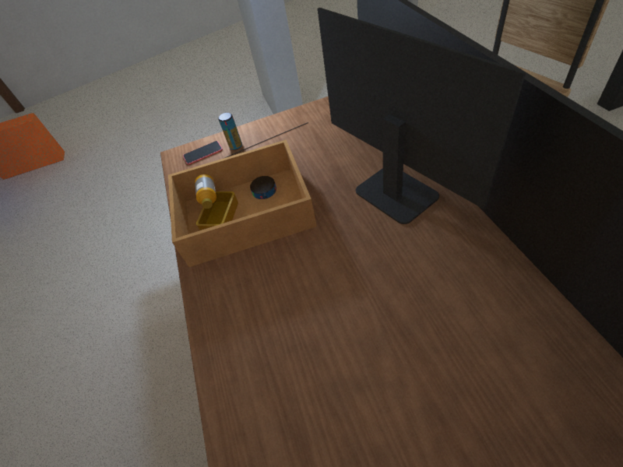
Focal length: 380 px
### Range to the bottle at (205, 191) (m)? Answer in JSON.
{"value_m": 1.17}

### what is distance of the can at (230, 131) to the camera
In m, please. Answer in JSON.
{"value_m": 1.40}

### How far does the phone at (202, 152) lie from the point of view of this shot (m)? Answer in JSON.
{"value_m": 1.47}

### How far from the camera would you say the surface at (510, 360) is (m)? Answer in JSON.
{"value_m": 0.83}

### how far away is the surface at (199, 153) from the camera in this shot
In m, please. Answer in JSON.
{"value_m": 1.47}

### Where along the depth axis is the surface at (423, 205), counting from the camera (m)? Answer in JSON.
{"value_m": 1.14}

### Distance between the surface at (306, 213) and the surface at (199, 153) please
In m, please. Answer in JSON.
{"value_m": 0.61}

